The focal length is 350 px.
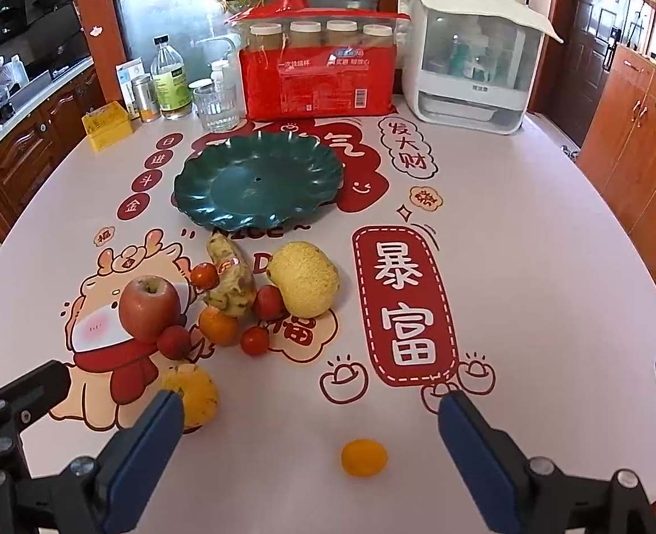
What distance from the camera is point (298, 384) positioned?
29.9 centimetres

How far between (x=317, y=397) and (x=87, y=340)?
268 millimetres

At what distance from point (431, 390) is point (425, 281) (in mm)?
128

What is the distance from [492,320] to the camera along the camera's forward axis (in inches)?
13.62

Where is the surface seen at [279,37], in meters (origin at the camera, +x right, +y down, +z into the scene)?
(-0.078, -0.403, 0.503)

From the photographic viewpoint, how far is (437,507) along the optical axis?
0.226 metres

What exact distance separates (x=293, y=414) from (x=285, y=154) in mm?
391

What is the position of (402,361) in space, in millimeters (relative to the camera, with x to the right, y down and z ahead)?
(72, 89, 315)

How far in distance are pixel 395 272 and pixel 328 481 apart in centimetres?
23.3

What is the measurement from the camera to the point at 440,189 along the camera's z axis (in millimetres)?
493

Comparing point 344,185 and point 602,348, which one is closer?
point 602,348

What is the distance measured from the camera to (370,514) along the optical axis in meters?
0.225

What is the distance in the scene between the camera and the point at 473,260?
1.318ft

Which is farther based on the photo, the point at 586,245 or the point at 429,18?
the point at 429,18

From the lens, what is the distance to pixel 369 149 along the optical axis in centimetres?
56.0

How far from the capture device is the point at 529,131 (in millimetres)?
672

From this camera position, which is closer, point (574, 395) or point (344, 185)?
point (574, 395)

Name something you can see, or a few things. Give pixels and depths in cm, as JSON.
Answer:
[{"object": "yellow pear", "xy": [305, 279], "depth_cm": 30.4}, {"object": "dark green scalloped plate", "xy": [257, 184], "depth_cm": 47.8}, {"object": "large yellow orange", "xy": [195, 395], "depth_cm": 24.2}, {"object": "small kumquat", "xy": [365, 457], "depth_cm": 23.6}, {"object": "red apple", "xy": [150, 307], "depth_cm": 29.2}, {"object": "spotted banana", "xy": [229, 280], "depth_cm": 30.4}]
